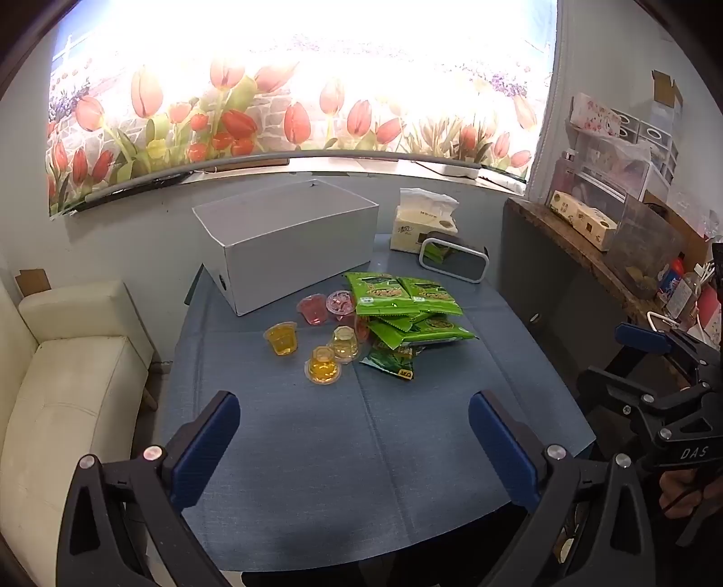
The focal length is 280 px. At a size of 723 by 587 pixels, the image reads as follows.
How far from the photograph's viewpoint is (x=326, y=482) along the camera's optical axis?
0.242m

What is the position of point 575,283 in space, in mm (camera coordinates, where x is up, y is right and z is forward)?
(148, 1109, 1091)

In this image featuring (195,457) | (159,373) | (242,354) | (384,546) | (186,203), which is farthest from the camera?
(159,373)

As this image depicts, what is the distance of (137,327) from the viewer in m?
0.726

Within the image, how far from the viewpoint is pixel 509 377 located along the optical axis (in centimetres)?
36.0

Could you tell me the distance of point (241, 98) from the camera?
425 mm

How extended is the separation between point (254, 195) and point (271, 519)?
545 millimetres

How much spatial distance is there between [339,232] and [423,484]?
388 mm

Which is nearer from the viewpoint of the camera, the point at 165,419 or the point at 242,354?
the point at 165,419

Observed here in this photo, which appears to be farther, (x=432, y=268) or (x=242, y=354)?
(x=432, y=268)

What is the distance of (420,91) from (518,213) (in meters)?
0.465

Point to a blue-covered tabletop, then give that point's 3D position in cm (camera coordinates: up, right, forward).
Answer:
(316, 452), at (-14.8, -4.3, 26.6)

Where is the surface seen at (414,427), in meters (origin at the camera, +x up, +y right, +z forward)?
(-0.133, 0.066, 0.298)

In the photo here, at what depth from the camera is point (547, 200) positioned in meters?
0.758

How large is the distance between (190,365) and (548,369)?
546 millimetres

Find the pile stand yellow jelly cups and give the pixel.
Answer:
[281,337]

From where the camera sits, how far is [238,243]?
332 mm

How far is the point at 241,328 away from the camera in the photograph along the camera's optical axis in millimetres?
386

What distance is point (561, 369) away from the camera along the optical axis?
1152 millimetres
